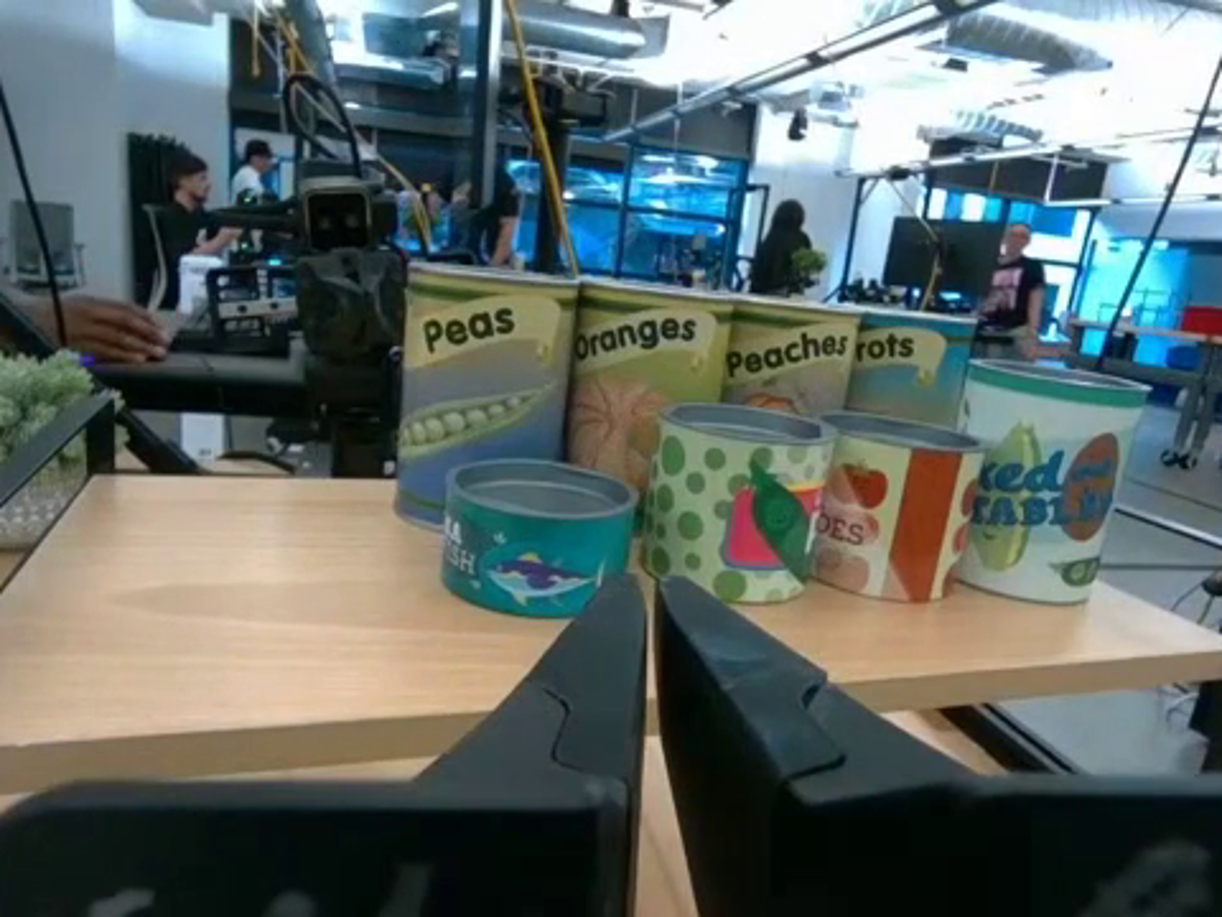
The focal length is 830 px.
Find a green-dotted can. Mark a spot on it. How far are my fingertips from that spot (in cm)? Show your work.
Where the fingertips would meet: at (656, 605), depth ~ 10.9 cm
Green-dotted can: at (737, 500), depth ~ 27.5 cm
Forward = object depth - fingertip depth = 27.5 - 10.9 = 16.6 cm
Right of the fingertips ~ 4.3 cm
Down from the fingertips ~ -0.7 cm
Distance = sqrt(forward**2 + right**2 + down**2) = sqrt(16.6**2 + 4.3**2 + (-0.7)**2) = 17.2 cm
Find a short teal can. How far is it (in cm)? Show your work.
Location: (540, 541)
Edge pixels: (445, 531), (630, 545)
Span in pixels = sqrt((630 - 445)**2 + (545 - 531)**2) = 186 px
Physical span ~ 5.9 cm
Depth = focal length * physical span / span in pixels = 830 * 5.9 / 186 = 26.3 cm
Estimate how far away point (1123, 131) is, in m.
4.252
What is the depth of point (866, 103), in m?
4.447
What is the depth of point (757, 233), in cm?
459.0
